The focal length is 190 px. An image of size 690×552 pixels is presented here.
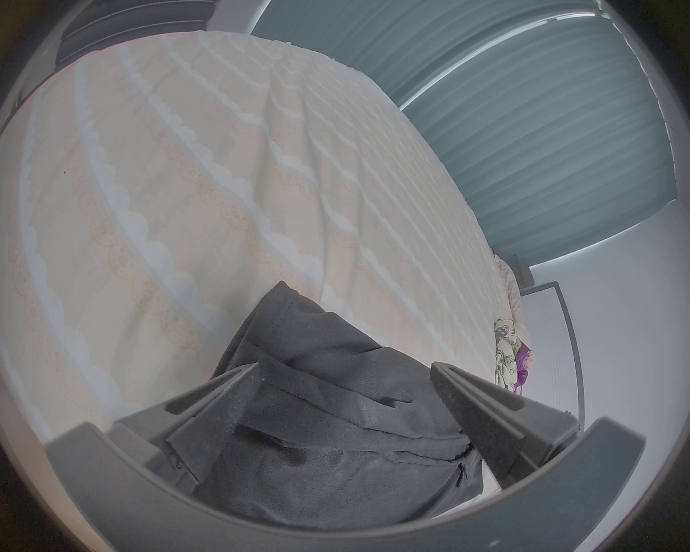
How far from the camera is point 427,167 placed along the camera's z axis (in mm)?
583

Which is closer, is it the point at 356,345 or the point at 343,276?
the point at 356,345

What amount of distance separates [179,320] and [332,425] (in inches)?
4.87

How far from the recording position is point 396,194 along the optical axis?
31.5 centimetres

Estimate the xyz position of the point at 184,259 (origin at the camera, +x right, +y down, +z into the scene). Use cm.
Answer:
(-10.1, -1.1, 9.6)

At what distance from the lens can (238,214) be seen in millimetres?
125

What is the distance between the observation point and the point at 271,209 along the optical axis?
147 mm

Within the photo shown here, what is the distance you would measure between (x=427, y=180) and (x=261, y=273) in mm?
585

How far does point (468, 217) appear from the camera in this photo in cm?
82.3

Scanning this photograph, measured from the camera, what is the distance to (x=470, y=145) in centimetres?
99.7

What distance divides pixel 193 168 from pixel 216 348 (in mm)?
137

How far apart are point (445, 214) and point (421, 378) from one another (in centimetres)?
48.8

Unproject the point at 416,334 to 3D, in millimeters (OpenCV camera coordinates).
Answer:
(95, 77, 229)

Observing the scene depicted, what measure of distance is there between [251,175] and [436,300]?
0.308 meters

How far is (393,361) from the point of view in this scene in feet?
0.559

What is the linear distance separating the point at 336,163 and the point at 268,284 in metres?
0.190

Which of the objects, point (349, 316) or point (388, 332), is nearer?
point (349, 316)

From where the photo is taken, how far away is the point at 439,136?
105.2cm

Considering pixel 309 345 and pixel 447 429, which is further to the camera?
pixel 447 429

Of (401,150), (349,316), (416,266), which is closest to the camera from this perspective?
(349,316)

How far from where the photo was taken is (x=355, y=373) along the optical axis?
0.140 m

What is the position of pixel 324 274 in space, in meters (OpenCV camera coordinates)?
(-0.017, -0.002, 0.162)

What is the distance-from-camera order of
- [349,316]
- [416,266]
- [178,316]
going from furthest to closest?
[416,266] → [349,316] → [178,316]
